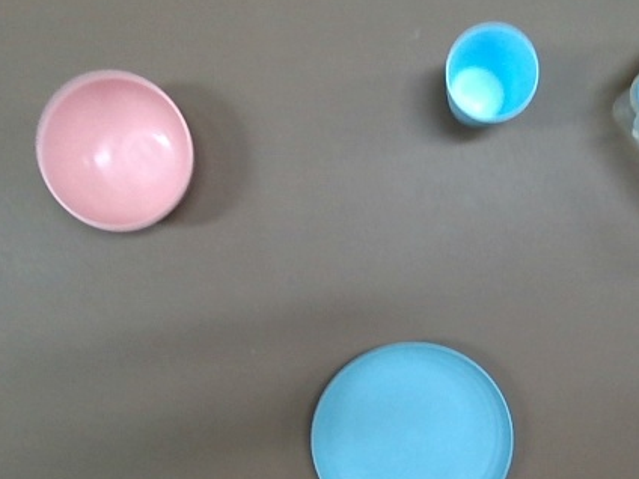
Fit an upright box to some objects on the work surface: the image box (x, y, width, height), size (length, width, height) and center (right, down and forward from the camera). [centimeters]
- blue cup: [445, 23, 95, 104], [7.5, 7.2, 6.7], [15.0, -14.4, 52.5] cm
- pink bowl: [36, 71, 157, 161], [13.7, 12.7, 3.9], [-18.3, -7.8, 58.1] cm

